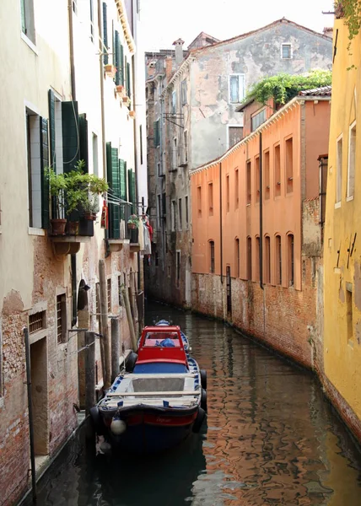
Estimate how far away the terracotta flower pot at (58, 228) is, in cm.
1043.8
